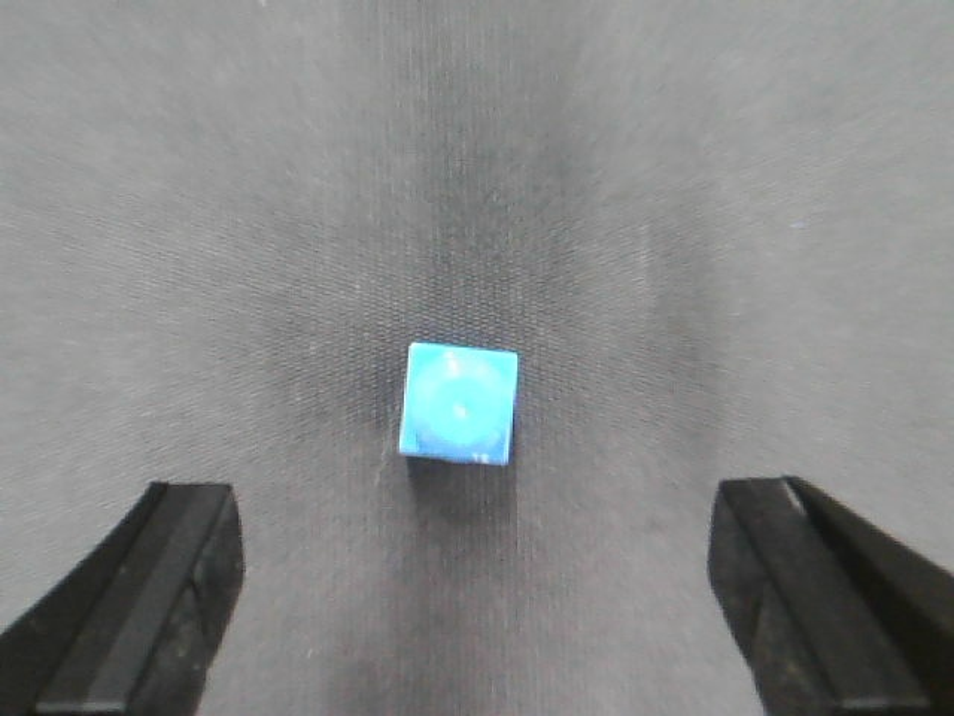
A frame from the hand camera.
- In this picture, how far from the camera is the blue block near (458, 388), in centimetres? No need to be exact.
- 22cm
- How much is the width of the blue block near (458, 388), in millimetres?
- 32mm
